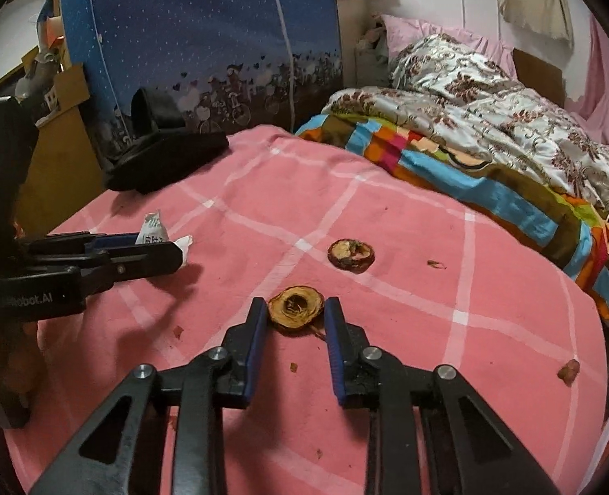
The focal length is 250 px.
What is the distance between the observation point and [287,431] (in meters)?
0.081

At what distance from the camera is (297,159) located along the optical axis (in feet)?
0.820

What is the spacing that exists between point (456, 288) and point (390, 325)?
0.052 meters

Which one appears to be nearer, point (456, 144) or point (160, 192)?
point (160, 192)

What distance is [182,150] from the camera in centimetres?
23.4

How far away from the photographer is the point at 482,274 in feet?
0.437

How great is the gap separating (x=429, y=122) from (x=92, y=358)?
74.8 centimetres

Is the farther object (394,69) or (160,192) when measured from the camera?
(394,69)

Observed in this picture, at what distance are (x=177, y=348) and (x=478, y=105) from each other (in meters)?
1.057

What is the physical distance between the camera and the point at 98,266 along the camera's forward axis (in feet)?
0.286

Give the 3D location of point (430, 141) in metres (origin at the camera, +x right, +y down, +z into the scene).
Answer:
(0.310, -0.254, 0.515)

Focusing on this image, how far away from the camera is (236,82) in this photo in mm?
800

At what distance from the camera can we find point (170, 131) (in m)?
0.222

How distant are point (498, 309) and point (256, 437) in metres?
0.144

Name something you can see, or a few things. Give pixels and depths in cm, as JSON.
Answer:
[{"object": "dried fruit slice", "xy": [296, 307], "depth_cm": 12.4}, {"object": "quilted bedding", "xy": [481, 106], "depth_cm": 63.1}, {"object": "pink blanket", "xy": [420, 310], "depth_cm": 12.1}]

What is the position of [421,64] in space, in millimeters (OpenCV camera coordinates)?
(539, -818, 814)

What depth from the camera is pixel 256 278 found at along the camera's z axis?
0.144m

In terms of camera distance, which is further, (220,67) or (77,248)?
(220,67)
